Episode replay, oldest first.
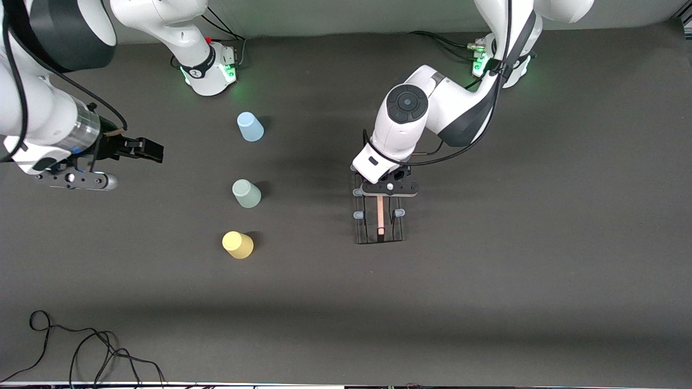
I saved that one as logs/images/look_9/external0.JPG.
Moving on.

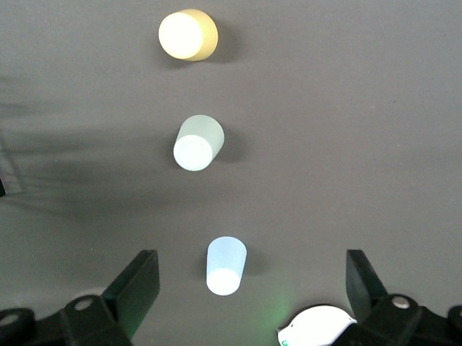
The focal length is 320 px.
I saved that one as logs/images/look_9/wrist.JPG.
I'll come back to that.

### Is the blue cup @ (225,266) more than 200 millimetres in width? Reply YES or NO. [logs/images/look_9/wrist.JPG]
NO

